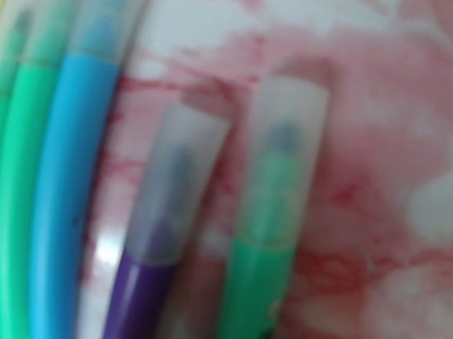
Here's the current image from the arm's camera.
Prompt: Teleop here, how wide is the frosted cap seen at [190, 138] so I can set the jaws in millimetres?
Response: Somewhere near 14 mm.

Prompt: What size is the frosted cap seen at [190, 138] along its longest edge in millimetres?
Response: Roughly 38 mm.

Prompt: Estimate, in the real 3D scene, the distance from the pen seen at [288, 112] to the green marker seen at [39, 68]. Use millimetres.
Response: Approximately 65 mm.

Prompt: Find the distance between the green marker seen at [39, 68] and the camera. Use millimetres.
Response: The green marker seen at [39, 68] sits about 69 mm away.

